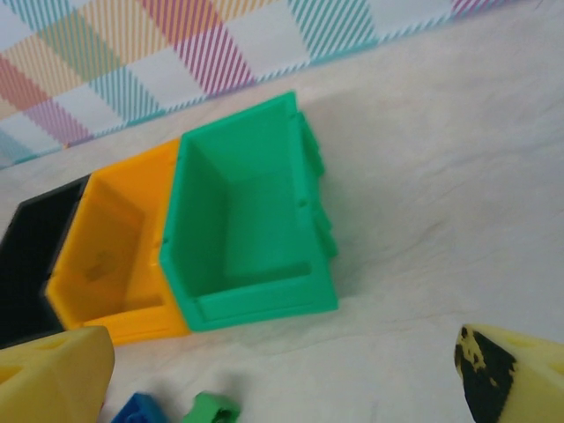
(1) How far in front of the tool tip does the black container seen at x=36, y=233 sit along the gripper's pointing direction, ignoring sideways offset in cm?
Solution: 28.4 centimetres
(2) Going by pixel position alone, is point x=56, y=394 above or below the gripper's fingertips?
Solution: below
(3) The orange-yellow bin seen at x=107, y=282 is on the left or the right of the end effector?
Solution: left
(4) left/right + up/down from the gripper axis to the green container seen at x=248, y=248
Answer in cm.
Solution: left by 3.1 centimetres; down by 10.3 centimetres
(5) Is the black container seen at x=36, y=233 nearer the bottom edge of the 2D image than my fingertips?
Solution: no
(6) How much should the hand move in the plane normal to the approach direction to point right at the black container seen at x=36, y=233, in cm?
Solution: left by 28.8 centimetres; down by 12.8 centimetres
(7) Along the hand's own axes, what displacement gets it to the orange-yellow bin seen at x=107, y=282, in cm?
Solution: left by 17.3 centimetres; down by 14.1 centimetres; forward by 20.9 centimetres
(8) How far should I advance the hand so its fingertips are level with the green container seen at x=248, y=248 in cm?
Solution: 21.1 centimetres
